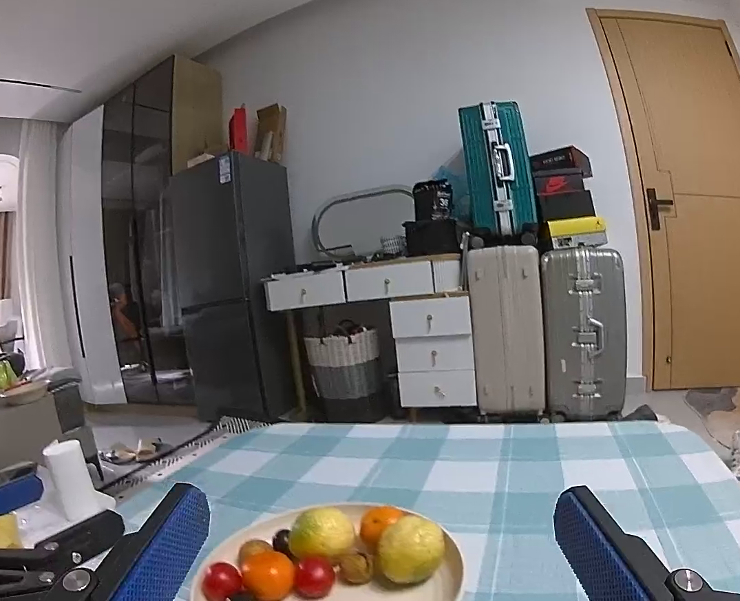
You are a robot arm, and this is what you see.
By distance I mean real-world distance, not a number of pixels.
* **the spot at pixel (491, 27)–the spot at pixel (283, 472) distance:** 8.2 ft
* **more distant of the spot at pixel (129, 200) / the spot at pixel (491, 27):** The spot at pixel (129, 200)
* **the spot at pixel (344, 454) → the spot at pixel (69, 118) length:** 12.6 ft
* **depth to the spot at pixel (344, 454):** 1.7 ft
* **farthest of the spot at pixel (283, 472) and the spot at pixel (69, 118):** The spot at pixel (69, 118)
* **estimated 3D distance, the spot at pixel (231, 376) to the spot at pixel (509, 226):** 5.1 ft
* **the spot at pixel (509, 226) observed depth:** 5.5 ft
